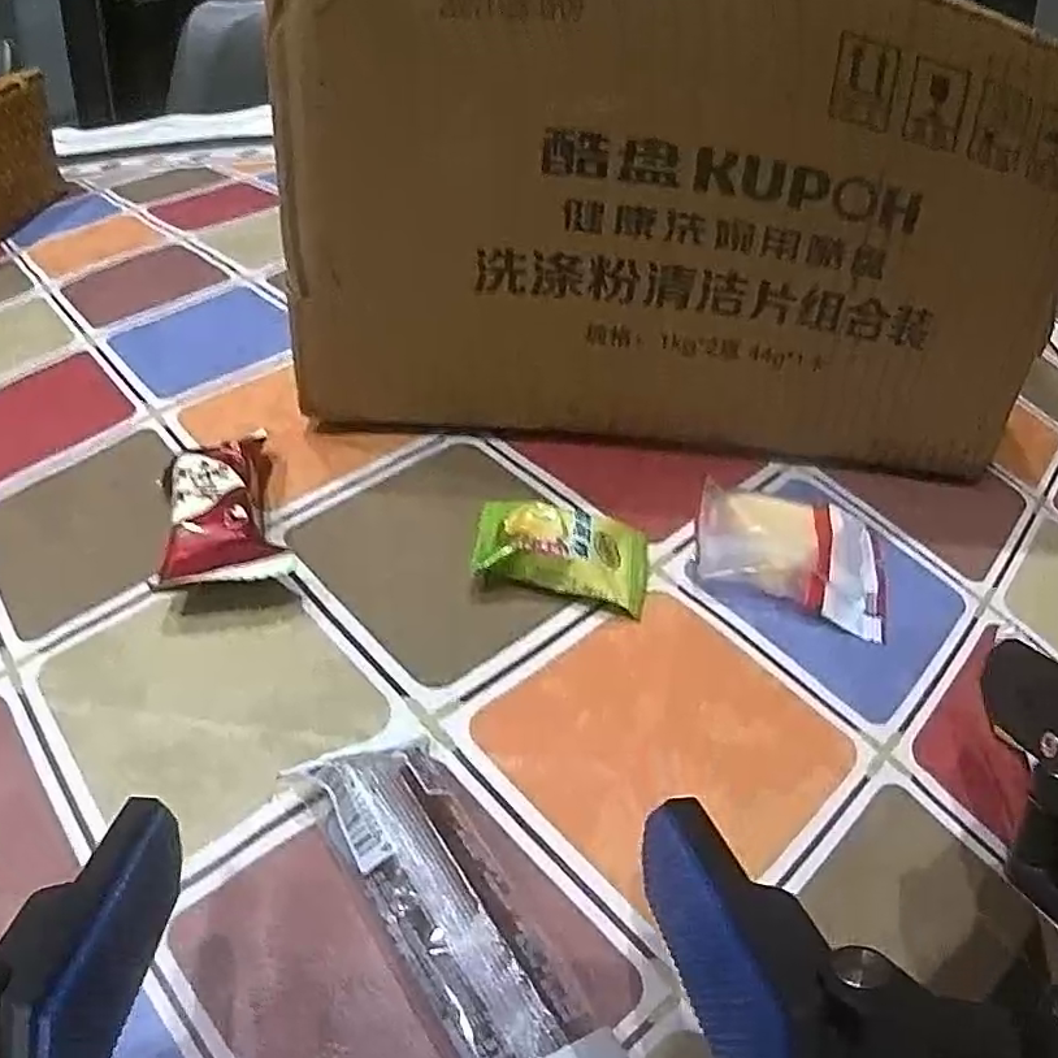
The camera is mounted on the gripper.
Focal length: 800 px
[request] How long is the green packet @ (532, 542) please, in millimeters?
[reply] 44 mm, roughly.
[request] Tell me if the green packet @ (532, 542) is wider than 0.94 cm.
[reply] yes
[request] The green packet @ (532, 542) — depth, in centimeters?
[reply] The green packet @ (532, 542) sits about 18.6 cm away.
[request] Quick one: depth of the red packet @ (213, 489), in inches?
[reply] Depth: 7.7 in.
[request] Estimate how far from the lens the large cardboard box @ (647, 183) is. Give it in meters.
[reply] Maybe 0.171 m.
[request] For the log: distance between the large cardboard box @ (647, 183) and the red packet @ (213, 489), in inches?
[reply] Around 5.2 in.
